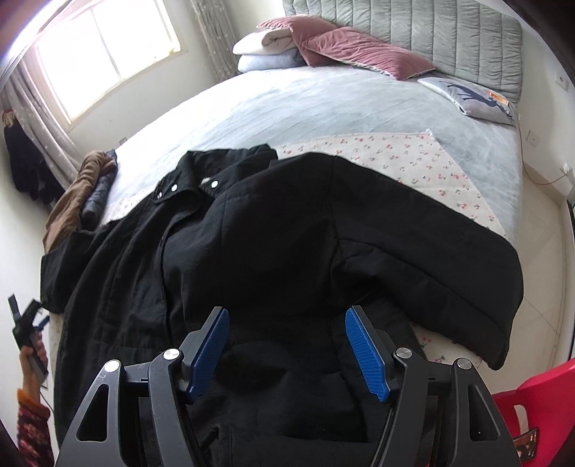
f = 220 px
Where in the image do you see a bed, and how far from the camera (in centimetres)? (323,101), 58.7 centimetres
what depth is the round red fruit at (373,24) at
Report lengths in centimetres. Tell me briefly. I can't see the round red fruit here.
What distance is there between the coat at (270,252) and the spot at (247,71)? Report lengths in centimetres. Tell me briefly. The spot at (247,71) lies at a distance from the coat at (270,252) of about 170.9 centimetres.
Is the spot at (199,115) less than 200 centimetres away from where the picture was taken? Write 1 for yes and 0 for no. 1
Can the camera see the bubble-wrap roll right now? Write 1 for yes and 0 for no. 0
